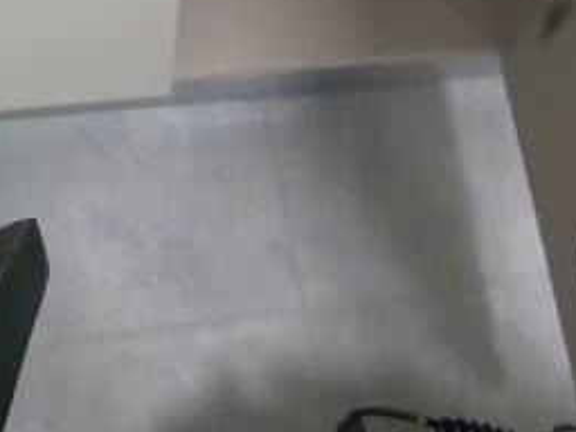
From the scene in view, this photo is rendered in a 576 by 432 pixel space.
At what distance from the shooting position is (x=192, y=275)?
0.805m

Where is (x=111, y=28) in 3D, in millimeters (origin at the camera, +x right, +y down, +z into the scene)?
(-146, -153, 608)

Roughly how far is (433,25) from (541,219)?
0.245 m

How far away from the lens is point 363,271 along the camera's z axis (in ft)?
2.786

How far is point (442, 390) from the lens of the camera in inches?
32.37

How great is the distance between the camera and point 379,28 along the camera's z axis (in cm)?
81.6

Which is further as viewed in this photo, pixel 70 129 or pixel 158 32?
pixel 70 129

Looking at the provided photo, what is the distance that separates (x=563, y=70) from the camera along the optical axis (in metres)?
0.756

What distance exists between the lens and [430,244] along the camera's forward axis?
0.877 metres

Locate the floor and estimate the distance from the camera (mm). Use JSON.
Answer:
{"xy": [221, 196], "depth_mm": 838}

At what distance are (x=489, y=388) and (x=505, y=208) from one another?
0.223 meters

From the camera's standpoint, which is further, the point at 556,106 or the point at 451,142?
the point at 451,142

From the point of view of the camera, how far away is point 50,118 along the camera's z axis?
81.6 cm

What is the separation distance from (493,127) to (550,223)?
0.596 feet

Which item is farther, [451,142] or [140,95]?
[451,142]

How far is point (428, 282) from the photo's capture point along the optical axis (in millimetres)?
861

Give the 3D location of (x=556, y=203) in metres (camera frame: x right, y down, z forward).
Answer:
(0.289, -0.012, 0.802)

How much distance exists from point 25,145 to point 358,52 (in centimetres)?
37.4
